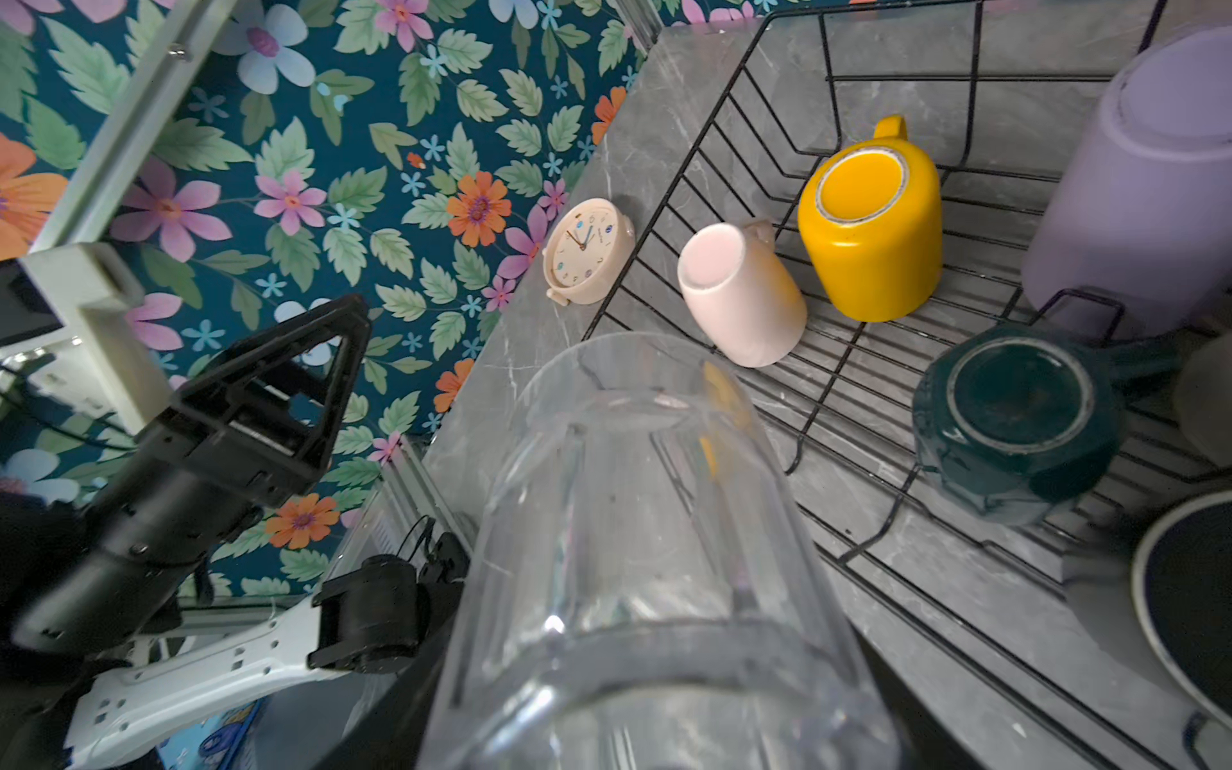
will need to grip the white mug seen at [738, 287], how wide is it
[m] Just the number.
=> 0.076
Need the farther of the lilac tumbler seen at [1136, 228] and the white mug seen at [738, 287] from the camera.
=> white mug
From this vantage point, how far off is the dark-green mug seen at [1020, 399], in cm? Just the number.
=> 17.8
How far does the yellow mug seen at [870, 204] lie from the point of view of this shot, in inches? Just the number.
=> 10.1
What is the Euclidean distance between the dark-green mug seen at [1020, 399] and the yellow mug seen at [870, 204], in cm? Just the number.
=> 13.2
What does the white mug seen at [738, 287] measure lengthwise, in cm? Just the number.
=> 11.7
